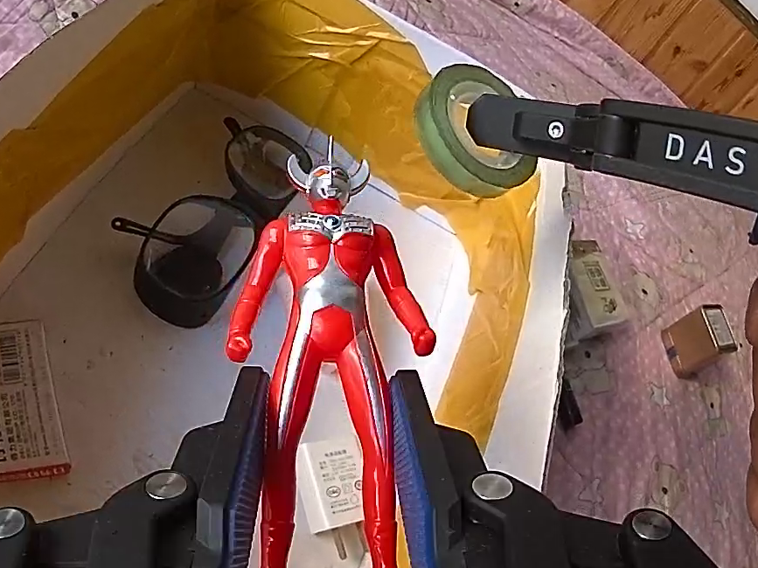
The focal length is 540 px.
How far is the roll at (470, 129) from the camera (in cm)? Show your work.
True size: about 4.7 cm
Opposite edges: (449, 66), (493, 197)
Apparent size = sqrt((493 - 449)^2 + (197 - 66)^2) = 138 px
Distance from the camera = focal length * true size / apparent size = 540 * 4.7 / 138 = 18.4 cm
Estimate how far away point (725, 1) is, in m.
0.532
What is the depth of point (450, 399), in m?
0.251
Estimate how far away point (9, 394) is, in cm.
19.6
